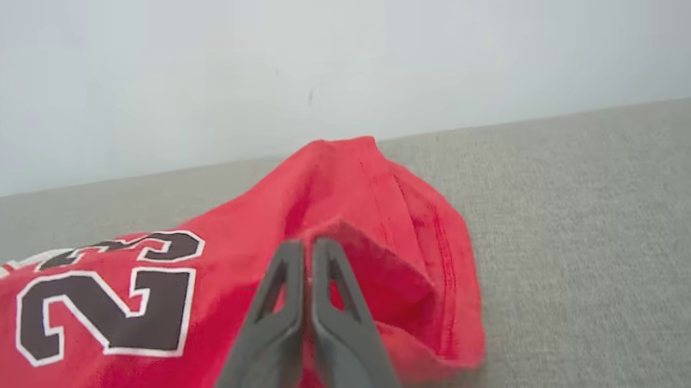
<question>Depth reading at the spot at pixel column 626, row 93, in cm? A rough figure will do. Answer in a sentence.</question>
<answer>The spot at pixel column 626, row 93 is at a depth of 50 cm.</answer>
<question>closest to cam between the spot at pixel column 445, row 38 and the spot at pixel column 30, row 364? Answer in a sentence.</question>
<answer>Checking the spot at pixel column 445, row 38 against the spot at pixel column 30, row 364, the one with less depth is the spot at pixel column 30, row 364.</answer>
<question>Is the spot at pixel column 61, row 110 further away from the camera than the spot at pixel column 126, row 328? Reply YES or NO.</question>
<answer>YES.</answer>
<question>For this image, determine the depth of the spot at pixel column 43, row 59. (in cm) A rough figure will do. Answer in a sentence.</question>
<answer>The camera depth at the spot at pixel column 43, row 59 is 59 cm.</answer>
